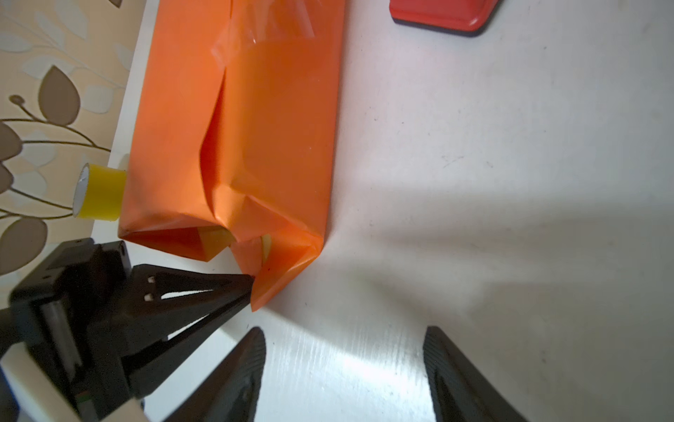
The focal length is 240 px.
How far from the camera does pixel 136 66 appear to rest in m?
0.51

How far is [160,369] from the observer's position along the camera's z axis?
0.14 metres

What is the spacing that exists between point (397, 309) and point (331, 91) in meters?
0.13

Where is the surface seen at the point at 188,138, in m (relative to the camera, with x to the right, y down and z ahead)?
(-0.076, -0.031, 0.115)

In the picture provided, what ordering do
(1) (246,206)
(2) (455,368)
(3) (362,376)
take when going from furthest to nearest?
(3) (362,376) → (1) (246,206) → (2) (455,368)

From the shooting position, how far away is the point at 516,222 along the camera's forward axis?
0.336 feet

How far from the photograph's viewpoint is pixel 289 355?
159 mm

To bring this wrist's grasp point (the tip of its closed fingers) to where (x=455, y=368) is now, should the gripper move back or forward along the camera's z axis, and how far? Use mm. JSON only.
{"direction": "back", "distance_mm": 26}

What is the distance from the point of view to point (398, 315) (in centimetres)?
12.4

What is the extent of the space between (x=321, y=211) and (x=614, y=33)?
152 millimetres

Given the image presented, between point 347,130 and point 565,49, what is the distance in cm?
11.3

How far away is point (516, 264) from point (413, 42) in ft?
0.42

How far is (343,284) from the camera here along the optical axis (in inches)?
5.70

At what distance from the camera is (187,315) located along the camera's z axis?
0.15m

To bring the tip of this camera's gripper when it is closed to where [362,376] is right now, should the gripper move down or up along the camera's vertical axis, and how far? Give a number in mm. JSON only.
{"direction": "down", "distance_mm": 37}

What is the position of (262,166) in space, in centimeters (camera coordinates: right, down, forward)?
(-4.0, -1.8, 11.4)

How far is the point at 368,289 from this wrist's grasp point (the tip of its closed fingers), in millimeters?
44

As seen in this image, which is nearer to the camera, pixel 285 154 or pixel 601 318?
pixel 601 318

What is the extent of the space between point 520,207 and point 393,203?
0.191 ft

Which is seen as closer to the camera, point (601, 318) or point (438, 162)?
point (601, 318)

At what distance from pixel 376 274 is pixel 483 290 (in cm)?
5.3

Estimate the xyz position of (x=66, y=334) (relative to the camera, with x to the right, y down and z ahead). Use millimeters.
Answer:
(-145, 63, 123)

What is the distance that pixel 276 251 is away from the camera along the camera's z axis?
17.3 centimetres

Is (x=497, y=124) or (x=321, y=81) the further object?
(x=321, y=81)

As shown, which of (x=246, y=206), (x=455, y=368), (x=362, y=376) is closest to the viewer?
(x=455, y=368)

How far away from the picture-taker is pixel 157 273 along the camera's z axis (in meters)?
0.18

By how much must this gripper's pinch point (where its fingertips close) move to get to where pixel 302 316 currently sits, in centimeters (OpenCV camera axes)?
(-2.7, 1.9, 6.4)
